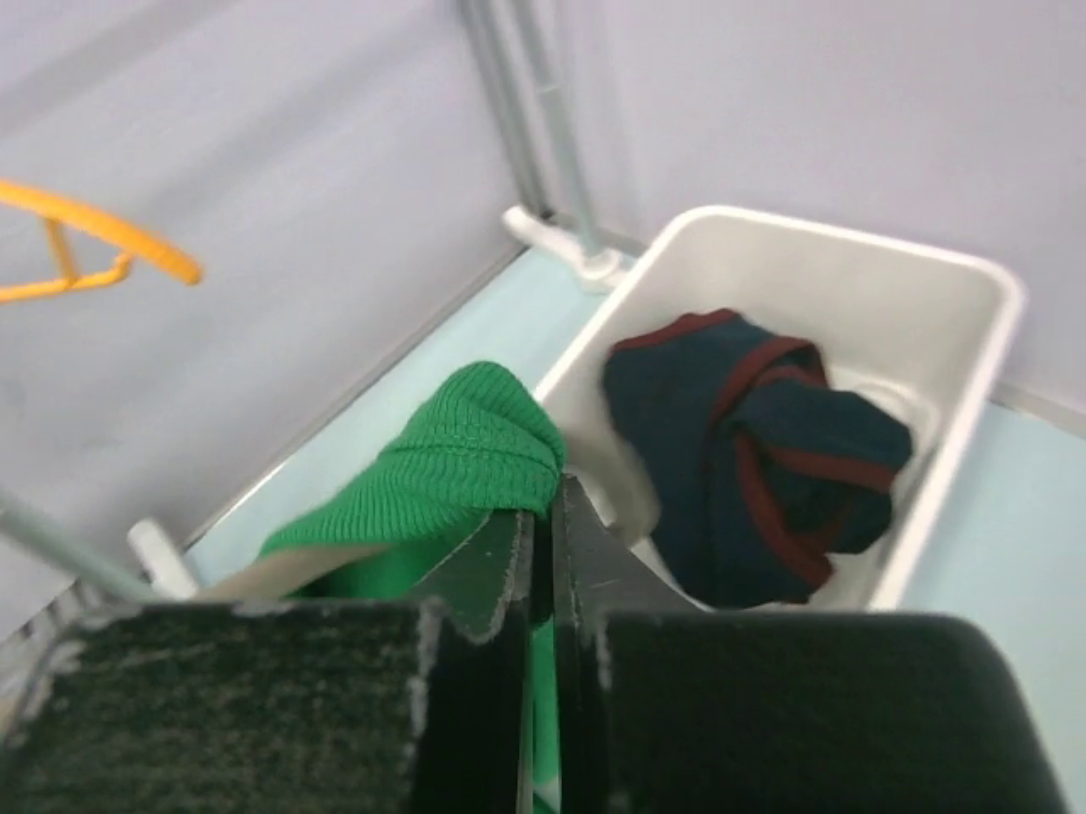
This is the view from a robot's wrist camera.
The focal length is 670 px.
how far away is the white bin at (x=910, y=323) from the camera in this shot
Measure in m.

0.556 metres.

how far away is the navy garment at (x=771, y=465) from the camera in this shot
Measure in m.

0.493 metres.

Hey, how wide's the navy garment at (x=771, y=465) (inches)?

7.0 inches.

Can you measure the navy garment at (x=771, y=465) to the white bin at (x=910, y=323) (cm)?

19.1 centimetres.

